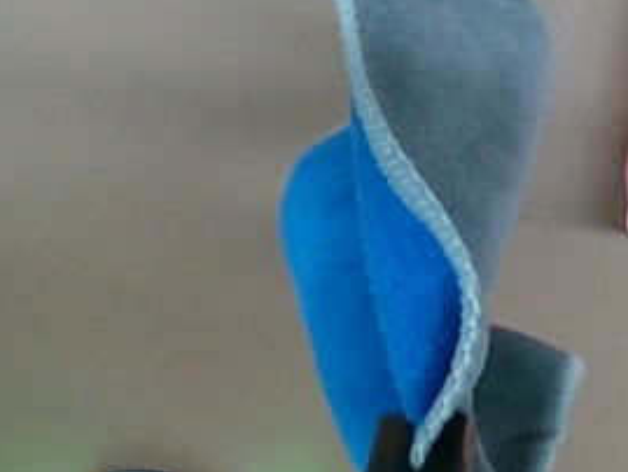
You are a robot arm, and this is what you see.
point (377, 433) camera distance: 15.8cm
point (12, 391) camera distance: 78.3cm
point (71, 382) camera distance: 77.0cm
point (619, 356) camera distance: 66.6cm
